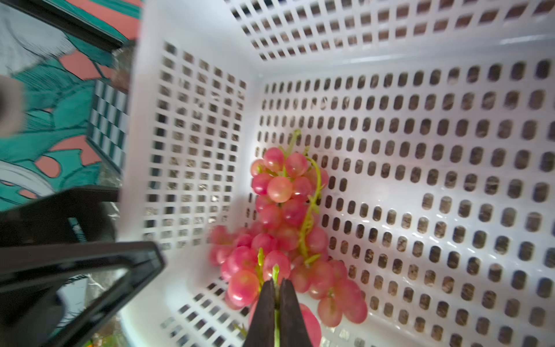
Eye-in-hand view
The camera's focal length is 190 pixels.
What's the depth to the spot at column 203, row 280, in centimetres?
Approx. 18.8 cm
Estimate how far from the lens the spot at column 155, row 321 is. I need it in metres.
Approx. 0.148 m
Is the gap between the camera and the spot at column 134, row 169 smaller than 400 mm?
Yep
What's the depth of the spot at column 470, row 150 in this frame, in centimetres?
Approx. 12.1 cm
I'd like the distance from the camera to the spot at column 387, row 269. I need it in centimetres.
Approx. 14.3 cm
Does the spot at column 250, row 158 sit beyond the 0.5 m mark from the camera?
Nope
